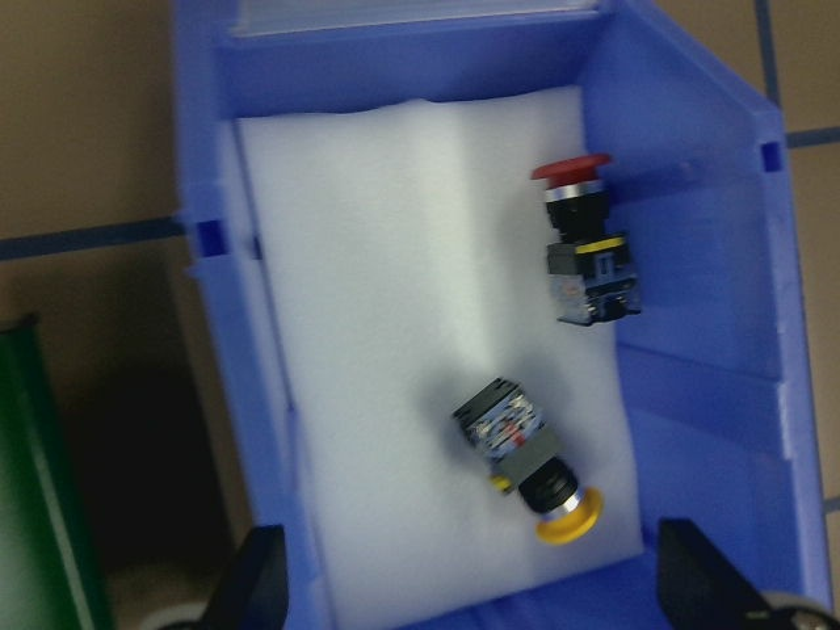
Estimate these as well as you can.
Distance from the fingertips to the blue bin @ <713, 357>: 6.0 inches.
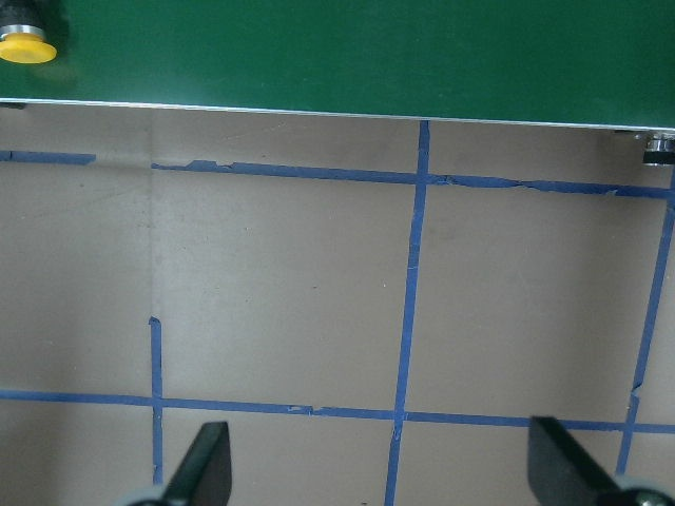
Distance from the fingertips to the yellow button @ <19, 47>: 14.2 inches.
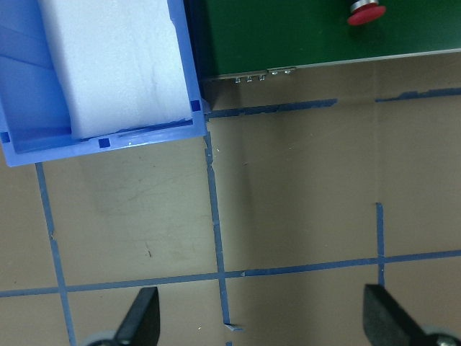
Distance from the fingertips to the blue bin @ <34, 113>: 13.3 inches.
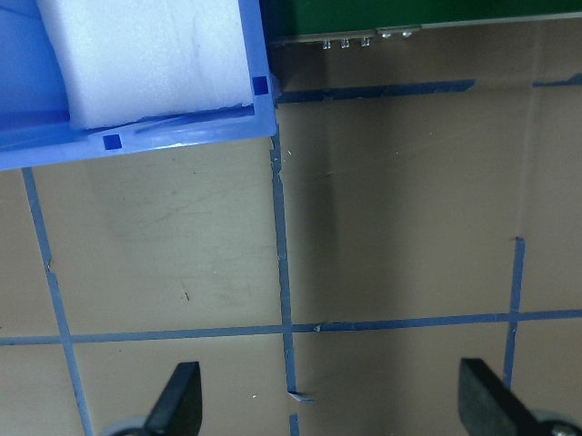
Distance from the fingertips to the blue bin @ <37, 135>: 11.4 inches.
